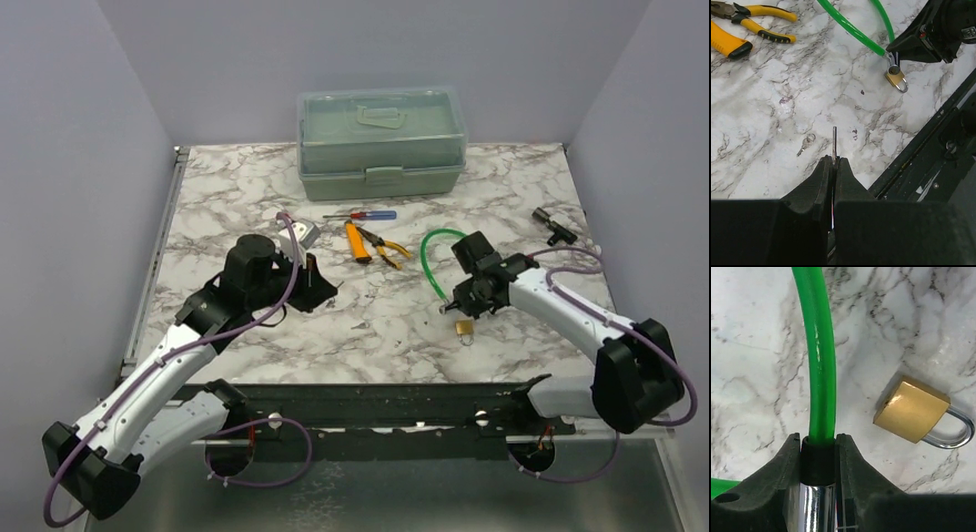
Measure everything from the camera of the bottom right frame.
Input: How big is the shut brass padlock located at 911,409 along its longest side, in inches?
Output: I'd put the shut brass padlock located at 911,409 at 2.4 inches.
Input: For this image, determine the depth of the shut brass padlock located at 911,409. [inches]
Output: Roughly 6.7 inches.
